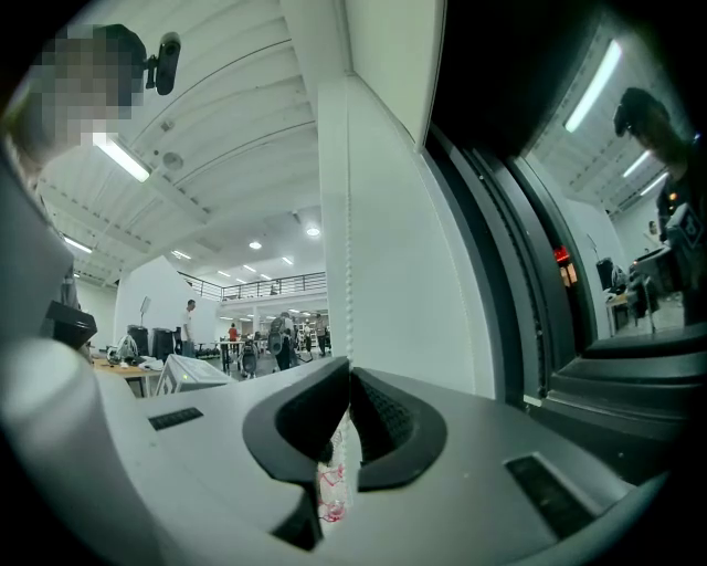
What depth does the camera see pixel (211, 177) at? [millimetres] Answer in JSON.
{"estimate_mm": 1290}
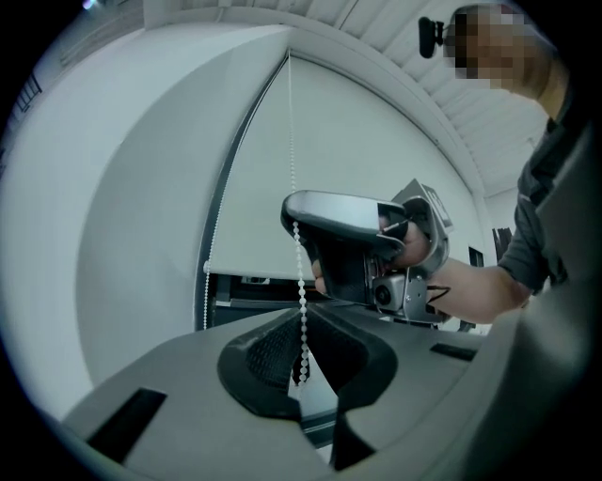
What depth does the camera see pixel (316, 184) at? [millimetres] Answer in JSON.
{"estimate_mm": 323}
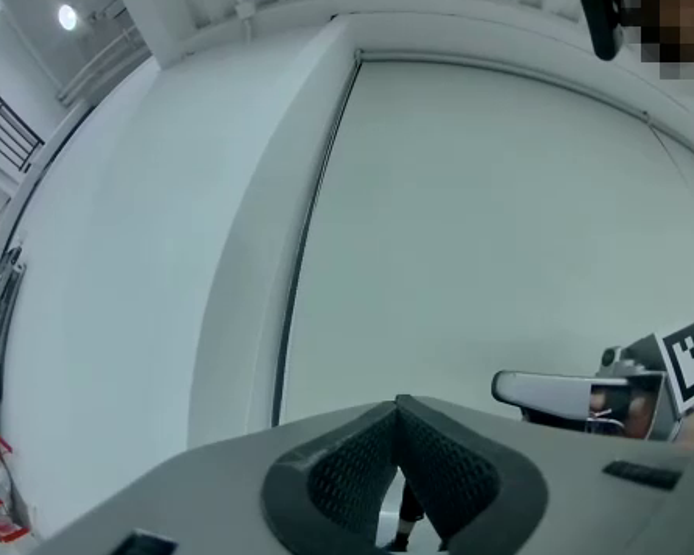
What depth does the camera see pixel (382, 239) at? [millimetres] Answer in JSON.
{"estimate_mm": 518}
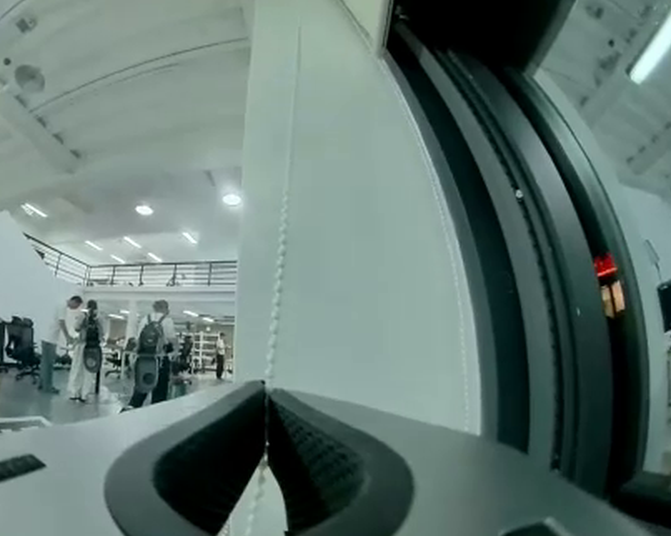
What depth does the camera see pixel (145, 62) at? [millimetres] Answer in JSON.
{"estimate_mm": 903}
